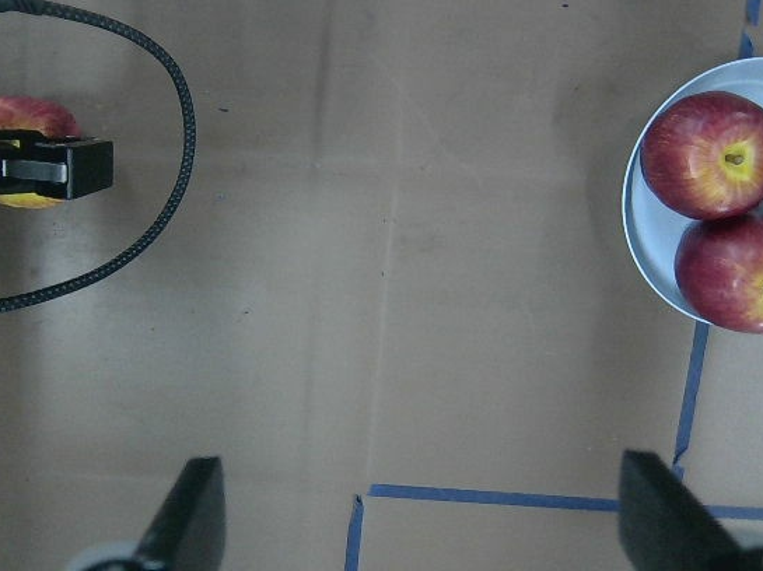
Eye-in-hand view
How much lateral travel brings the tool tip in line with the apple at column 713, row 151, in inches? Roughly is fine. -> Right 7in
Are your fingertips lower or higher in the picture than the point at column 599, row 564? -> Higher
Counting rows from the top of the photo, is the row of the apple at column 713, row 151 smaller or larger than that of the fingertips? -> Smaller
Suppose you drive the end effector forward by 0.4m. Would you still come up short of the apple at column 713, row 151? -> Nope
